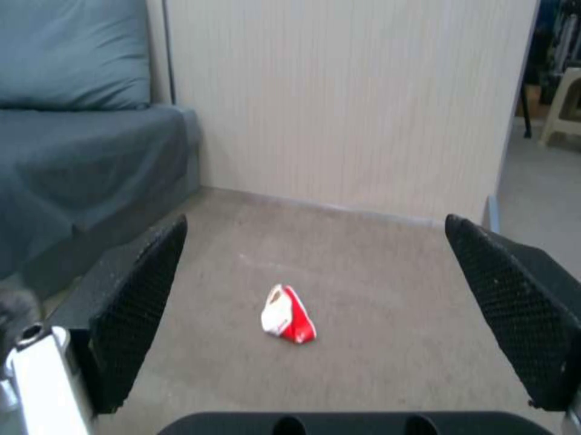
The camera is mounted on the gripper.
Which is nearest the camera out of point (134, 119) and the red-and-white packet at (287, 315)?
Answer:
The red-and-white packet at (287, 315)
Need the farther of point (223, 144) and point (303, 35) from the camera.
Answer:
Point (223, 144)
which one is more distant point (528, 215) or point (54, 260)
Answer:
Point (528, 215)
